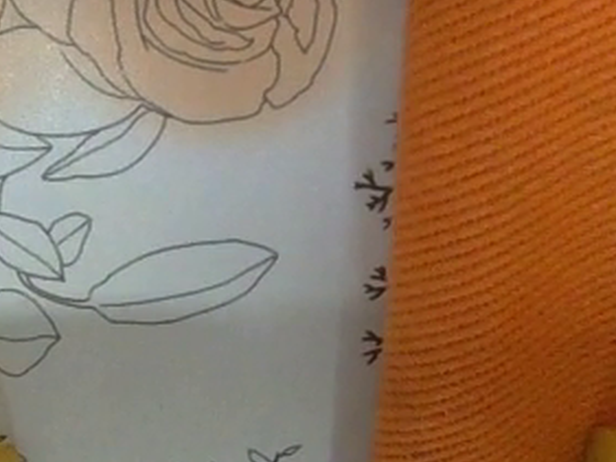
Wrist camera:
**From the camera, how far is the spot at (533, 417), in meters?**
0.092 m

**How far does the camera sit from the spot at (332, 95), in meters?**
0.088 m

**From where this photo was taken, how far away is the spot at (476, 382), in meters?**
0.089 m

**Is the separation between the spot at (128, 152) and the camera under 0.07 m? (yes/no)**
No

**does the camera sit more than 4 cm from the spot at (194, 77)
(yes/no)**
Yes

